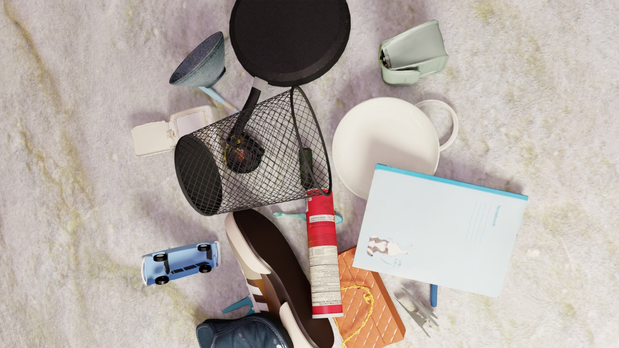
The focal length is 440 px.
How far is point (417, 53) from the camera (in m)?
0.688
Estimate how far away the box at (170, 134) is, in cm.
87.3
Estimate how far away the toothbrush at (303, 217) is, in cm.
82.1
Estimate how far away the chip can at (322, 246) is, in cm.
75.7
